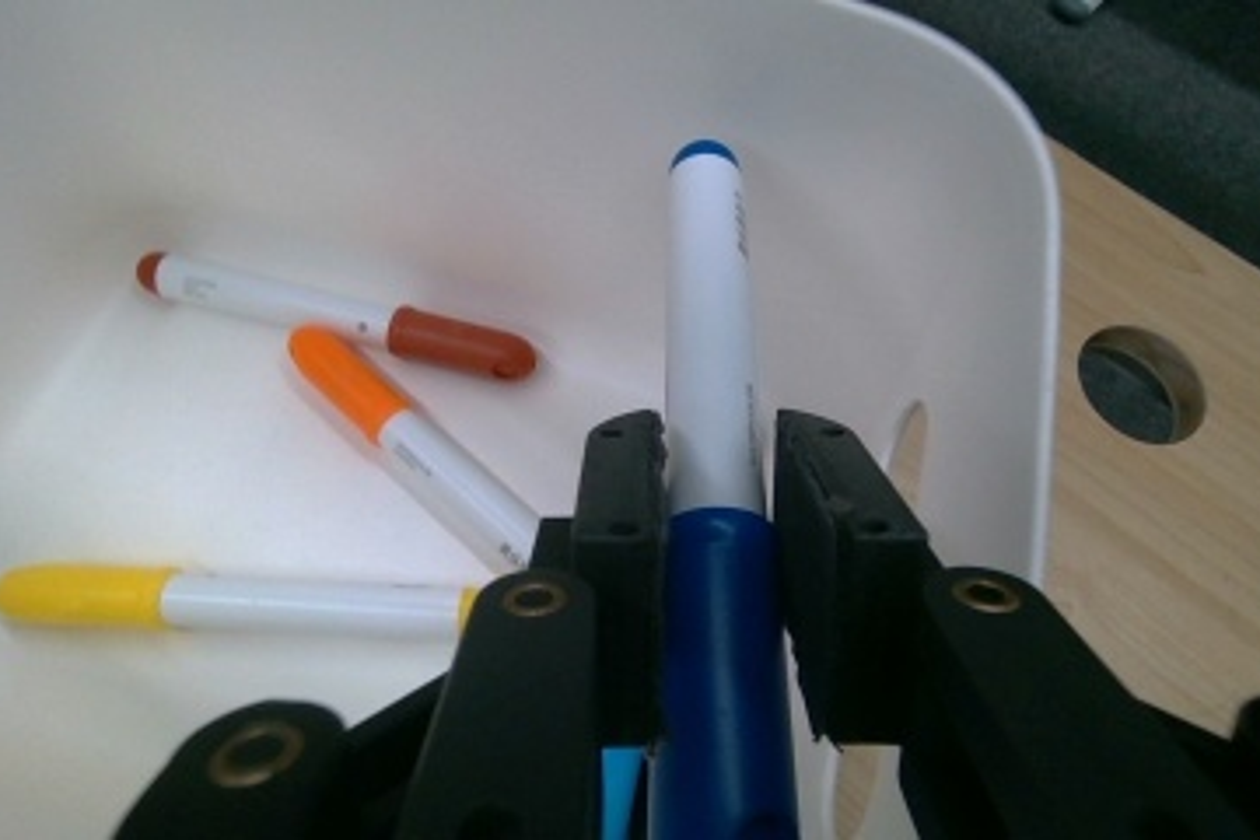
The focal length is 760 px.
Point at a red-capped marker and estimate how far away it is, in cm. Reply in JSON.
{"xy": [425, 337], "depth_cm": 24.4}
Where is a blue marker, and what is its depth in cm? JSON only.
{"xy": [722, 757], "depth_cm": 7.9}
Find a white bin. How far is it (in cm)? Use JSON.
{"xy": [393, 152], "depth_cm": 20.5}
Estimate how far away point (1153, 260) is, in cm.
31.2
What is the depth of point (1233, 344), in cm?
29.9
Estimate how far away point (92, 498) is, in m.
0.229
